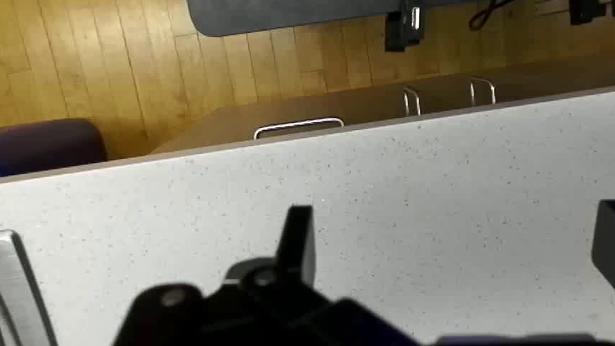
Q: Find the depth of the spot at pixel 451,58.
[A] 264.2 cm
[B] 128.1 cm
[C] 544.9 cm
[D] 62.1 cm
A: B
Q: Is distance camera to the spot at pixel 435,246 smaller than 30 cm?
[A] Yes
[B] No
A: B
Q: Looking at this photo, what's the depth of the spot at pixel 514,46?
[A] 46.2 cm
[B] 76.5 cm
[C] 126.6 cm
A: C
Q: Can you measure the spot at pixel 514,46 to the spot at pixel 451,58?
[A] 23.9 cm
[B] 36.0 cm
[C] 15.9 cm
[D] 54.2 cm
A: C
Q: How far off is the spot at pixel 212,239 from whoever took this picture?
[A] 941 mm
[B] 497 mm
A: B
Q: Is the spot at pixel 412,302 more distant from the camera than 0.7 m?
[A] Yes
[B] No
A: B
